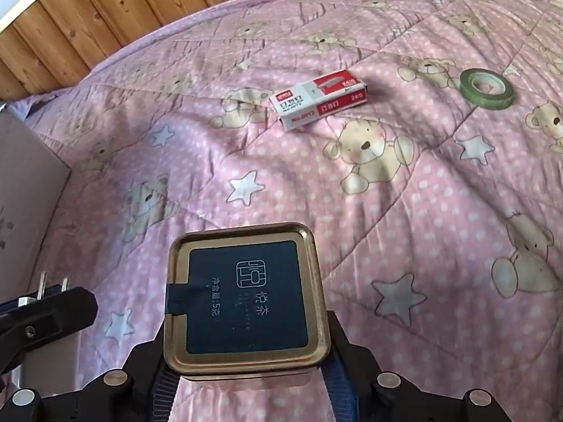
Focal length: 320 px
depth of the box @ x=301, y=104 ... 21.9 centimetres.
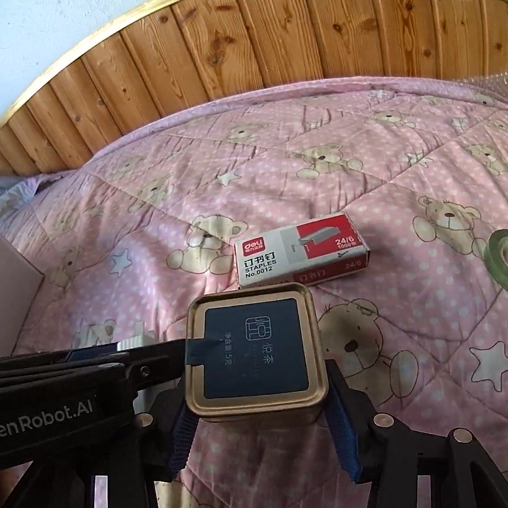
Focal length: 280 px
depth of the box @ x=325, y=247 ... 14.2 centimetres.
